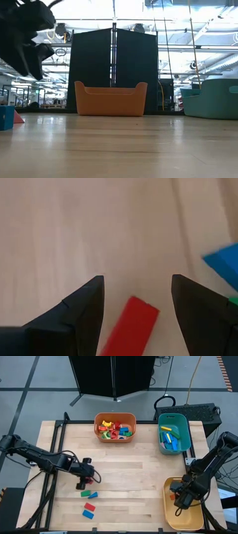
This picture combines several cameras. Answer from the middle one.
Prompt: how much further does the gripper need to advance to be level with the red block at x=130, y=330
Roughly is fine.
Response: 3 centimeters

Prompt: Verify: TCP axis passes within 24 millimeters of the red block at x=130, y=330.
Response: no

